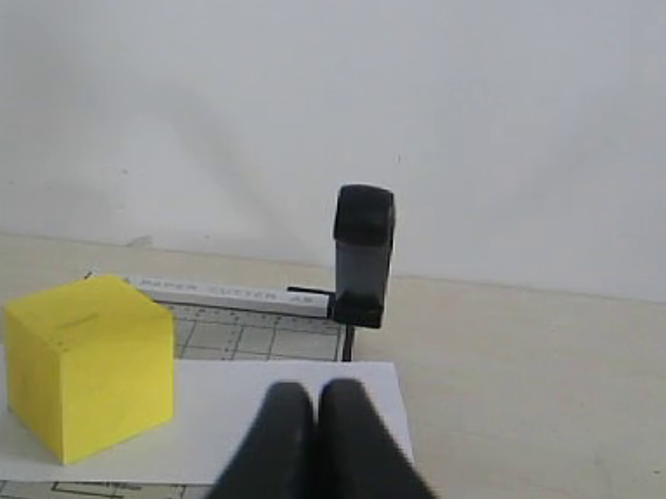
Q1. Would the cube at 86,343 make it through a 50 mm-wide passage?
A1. No.

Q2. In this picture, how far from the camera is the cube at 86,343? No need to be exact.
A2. Roughly 39 cm from the viewpoint.

